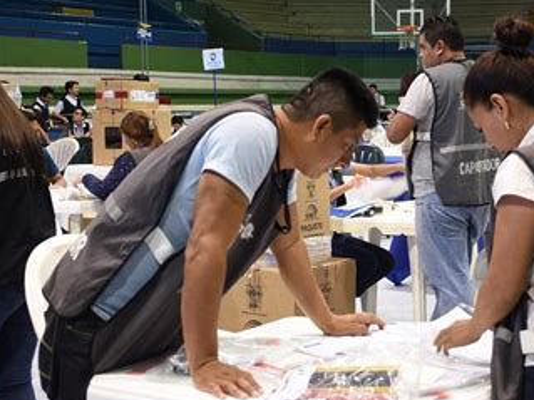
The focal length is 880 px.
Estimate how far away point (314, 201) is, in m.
3.498
